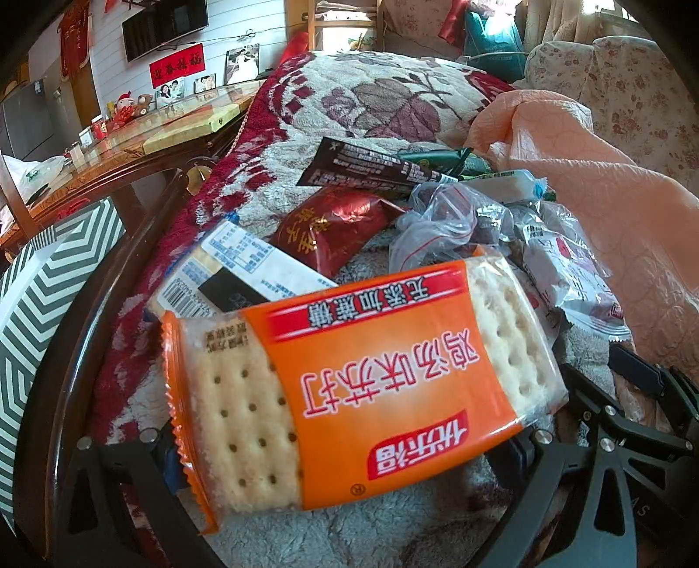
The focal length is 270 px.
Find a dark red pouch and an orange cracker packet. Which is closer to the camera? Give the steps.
Dark red pouch: pixel (336, 221), depth: about 12.0 cm
Orange cracker packet: pixel (355, 391), depth: about 6.0 cm
Comparison: 6.0 < 12.0
Answer: orange cracker packet
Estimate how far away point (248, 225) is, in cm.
17.0
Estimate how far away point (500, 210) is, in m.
0.116
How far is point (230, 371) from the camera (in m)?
0.061
